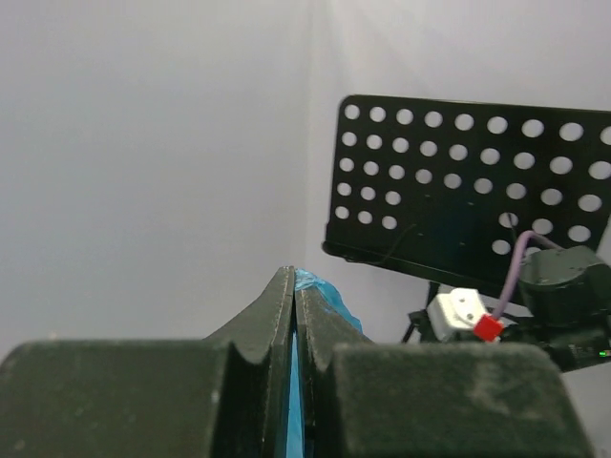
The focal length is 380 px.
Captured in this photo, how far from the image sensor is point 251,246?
0.885m

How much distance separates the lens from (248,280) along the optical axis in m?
0.907

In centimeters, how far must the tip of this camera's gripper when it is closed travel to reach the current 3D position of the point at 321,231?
86.6

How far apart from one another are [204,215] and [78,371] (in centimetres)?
73.2

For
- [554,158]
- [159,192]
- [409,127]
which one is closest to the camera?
[554,158]

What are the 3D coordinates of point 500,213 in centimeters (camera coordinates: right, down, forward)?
(29.4, -2.8, 54.0)

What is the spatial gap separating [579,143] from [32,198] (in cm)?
71.6

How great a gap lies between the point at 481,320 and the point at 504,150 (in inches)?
11.87

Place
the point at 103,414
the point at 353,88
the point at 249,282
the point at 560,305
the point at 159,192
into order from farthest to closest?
the point at 249,282 > the point at 353,88 > the point at 159,192 > the point at 560,305 > the point at 103,414

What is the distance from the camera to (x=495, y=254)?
559mm

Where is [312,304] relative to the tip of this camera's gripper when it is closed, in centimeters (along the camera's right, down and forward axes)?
(0.5, 0.2, -4.7)

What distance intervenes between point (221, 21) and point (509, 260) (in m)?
0.613

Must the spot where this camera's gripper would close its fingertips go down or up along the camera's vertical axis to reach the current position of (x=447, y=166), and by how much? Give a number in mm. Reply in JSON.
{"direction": "up", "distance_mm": 117}

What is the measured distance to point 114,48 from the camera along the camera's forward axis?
0.522 metres

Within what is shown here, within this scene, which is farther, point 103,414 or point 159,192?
point 159,192

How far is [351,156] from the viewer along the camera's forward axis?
2.054 ft

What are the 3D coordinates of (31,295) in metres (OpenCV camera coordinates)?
(-0.376, 0.088, 0.521)

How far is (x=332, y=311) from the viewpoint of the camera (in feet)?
0.321

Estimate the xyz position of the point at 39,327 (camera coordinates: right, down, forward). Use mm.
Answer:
(-376, 139, 539)

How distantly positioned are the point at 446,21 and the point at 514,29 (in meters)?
0.117

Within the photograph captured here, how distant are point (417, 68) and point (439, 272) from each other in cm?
41.7

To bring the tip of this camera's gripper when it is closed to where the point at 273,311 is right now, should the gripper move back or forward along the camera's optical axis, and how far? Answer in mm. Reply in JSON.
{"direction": "back", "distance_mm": 52}

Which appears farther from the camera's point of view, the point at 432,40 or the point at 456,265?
the point at 432,40

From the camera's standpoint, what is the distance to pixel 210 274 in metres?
0.798

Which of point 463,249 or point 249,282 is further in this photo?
point 249,282

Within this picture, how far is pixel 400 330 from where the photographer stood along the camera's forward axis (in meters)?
0.967

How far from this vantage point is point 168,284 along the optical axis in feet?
2.347
